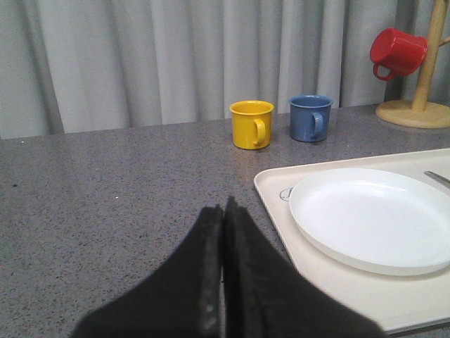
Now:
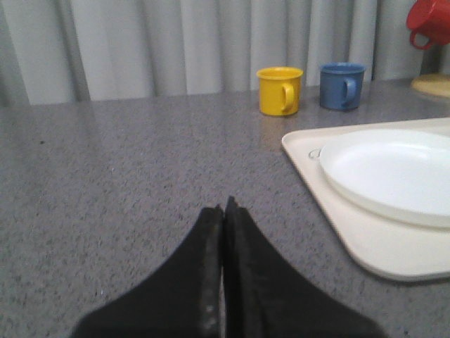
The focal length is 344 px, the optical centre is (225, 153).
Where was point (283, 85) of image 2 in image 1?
[255, 121]
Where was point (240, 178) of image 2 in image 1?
hidden
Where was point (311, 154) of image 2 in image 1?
[281, 194]
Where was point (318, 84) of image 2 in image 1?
[288, 112]
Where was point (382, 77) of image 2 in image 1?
[349, 104]
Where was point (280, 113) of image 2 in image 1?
[253, 146]
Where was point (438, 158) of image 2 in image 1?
[398, 198]
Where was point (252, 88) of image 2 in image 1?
[226, 116]
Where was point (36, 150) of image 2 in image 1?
[9, 195]
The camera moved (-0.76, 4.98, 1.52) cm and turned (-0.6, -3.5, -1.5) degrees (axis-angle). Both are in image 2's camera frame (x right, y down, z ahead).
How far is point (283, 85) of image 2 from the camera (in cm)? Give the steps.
In image 1: (255, 121)
Lens distortion: small
Corrected for the turn = (255, 121) rotated by (0.6, 3.5, 1.5) degrees = (277, 118)
Disparity in y = 118 - 85 = 33 px
Pixels from centre = 118 - 153 = -35 px
Depth = (focal length * move down - pixels from centre * move ahead) / disparity = (344 * 4.98 - (-35) * 1.52) / 33 = (1713.12 - (-53.2)) / 33 = 1766.32 / 33 = 53.5 cm
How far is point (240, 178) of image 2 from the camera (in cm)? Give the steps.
In image 1: hidden, so can't triangulate
Depth ~ 38.9 cm
